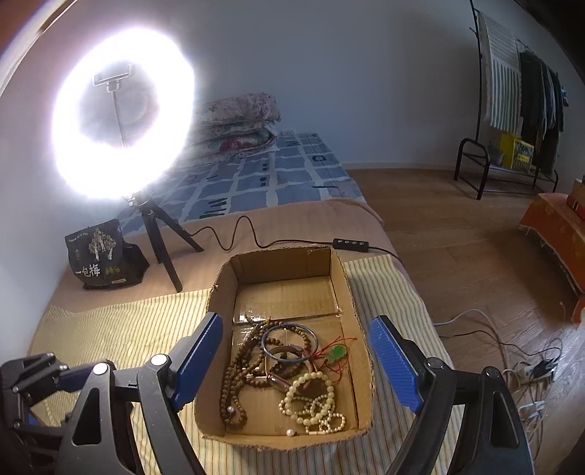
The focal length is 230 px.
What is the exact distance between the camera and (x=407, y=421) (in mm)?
184

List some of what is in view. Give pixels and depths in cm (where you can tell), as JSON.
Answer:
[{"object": "open cardboard box", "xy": [350, 292], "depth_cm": 26.6}, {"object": "bright ring light", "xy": [124, 113]}, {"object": "blue bangle", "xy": [288, 344]}, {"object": "pearl strand", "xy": [314, 398]}, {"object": "black printed bag", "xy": [102, 255], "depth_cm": 36.7}, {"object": "black tripod", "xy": [164, 240]}]

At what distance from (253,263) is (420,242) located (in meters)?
0.85

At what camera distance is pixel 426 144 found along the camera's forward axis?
142.7 centimetres

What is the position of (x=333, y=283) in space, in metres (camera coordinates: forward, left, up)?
(0.343, -0.061, -0.046)

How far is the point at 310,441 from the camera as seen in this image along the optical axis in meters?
0.16

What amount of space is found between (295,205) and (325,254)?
0.875ft

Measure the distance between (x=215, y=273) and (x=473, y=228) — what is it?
1250mm

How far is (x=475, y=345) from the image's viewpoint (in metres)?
0.50

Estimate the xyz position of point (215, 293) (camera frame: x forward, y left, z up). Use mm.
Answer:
(293, 107, -55)

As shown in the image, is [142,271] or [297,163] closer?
[142,271]

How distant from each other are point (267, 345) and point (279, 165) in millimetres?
760

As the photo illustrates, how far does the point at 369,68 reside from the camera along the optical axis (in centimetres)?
107.8

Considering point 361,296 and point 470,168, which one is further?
point 470,168

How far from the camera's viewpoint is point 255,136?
3.214 ft

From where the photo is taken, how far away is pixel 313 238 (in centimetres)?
45.8

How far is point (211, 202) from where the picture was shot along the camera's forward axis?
0.68 m

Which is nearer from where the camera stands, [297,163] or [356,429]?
[356,429]
